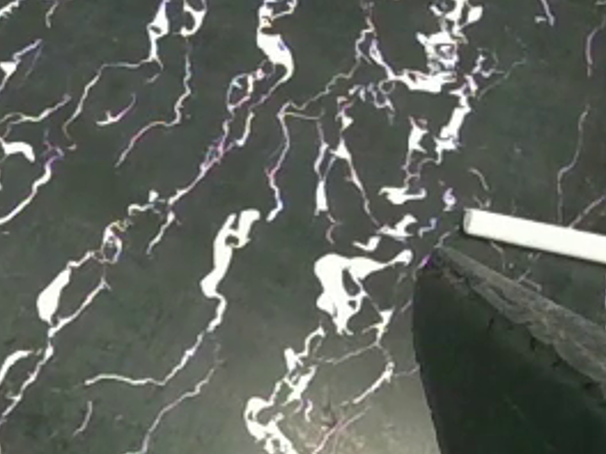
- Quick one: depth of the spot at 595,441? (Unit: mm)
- about 100 mm
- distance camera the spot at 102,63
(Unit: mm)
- about 492 mm
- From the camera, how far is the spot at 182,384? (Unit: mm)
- about 416 mm
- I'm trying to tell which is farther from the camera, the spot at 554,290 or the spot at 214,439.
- the spot at 554,290
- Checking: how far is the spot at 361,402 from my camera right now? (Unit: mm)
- about 434 mm
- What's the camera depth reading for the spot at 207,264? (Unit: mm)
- about 448 mm
